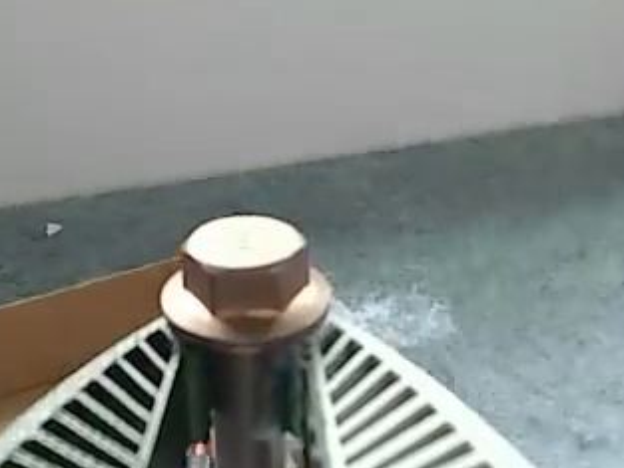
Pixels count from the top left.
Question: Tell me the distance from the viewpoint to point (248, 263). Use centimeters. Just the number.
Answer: 10.9

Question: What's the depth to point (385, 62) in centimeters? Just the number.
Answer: 57.2

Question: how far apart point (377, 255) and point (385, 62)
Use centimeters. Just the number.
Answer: 13.8

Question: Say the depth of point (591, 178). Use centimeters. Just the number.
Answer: 59.3

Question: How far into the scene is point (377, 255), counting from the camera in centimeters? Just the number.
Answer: 50.7

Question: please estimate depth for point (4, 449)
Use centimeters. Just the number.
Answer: 9.7

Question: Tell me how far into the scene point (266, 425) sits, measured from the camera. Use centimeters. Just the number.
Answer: 11.6

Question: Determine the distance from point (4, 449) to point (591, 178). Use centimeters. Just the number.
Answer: 54.3

